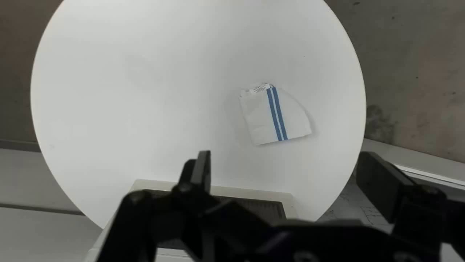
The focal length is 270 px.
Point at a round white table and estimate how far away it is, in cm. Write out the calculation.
Location: (127, 91)
Endpoints: (32, 113), (364, 113)
Apparent size = 364 - 32 = 332 px
Actual size ≈ 89.4 cm
Distance from the camera = focal length · actual size / apparent size = 270 · 89.4 / 332 = 72.7 cm
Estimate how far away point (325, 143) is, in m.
0.732
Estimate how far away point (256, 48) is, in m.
0.644
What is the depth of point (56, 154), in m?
0.766
